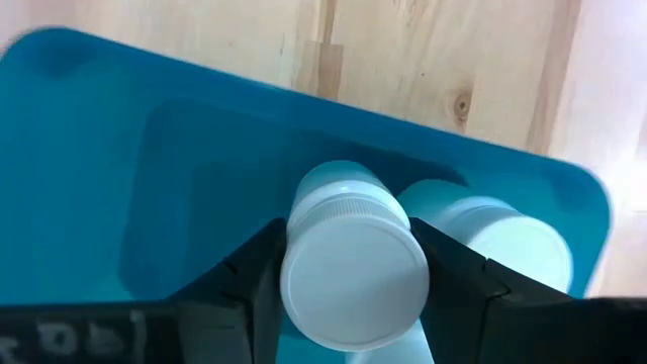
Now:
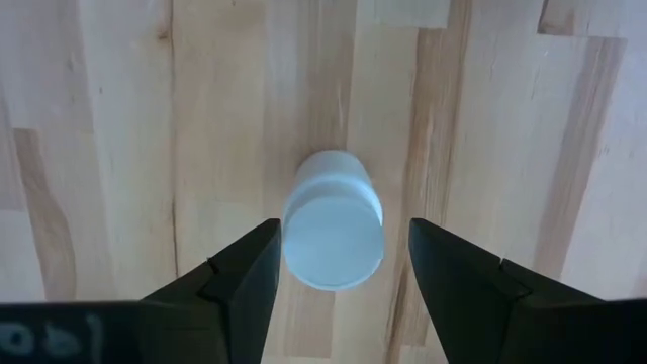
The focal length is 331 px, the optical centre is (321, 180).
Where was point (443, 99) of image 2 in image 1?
out of view
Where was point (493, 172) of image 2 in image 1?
out of view
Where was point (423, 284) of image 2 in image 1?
on the gripper
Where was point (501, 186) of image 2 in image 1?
out of view
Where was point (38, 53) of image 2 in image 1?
out of view
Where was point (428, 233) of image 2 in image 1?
on the gripper
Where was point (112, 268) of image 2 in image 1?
out of view
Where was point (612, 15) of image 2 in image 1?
out of view
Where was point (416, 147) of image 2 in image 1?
out of view
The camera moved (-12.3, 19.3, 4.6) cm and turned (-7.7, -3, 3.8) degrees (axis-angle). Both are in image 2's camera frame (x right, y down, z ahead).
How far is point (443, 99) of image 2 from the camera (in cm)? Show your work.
Match in image 1: out of view, so can't triangulate
Depth by eye ≈ 16.4 cm
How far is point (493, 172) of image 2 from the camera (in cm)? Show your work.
Match in image 1: out of view, so can't triangulate
Depth by eye ≈ 17.4 cm
